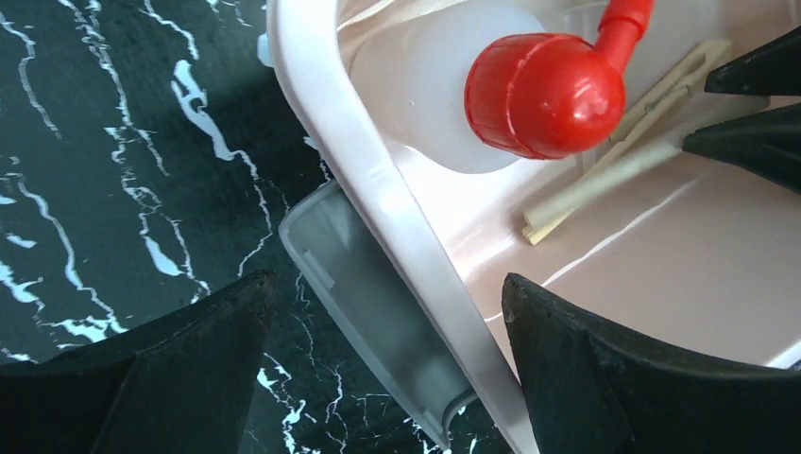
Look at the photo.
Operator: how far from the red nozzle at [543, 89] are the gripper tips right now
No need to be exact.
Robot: 8 cm
